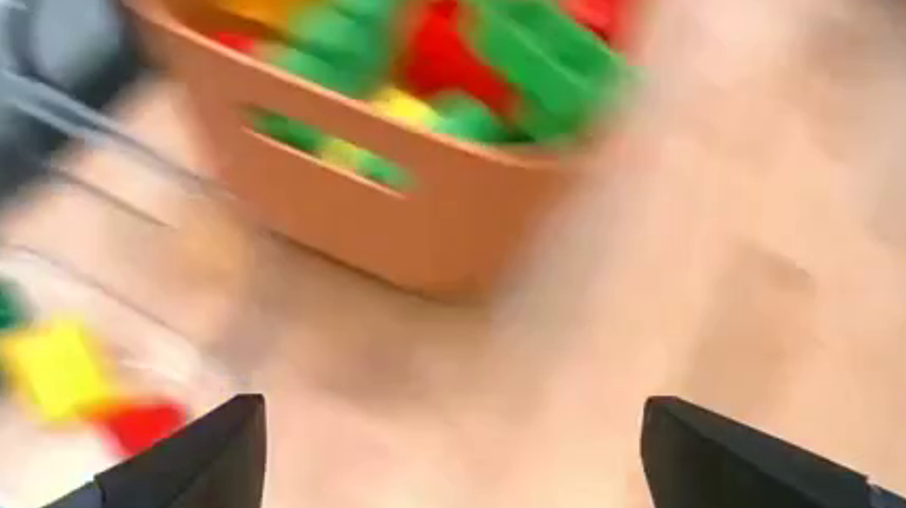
Operator: Should the gripper move right or left so that it ends up farther from the yellow block located at (x=47, y=356)?
Robot: Right
Operator: As pictured, is the red block located at (x=142, y=424) to the left or the right of the gripper fingers?
Robot: Left
Operator: After a forward step of 9 cm, would the gripper's fingertips sit beyond the red block located at (x=142, y=424)?
Robot: No
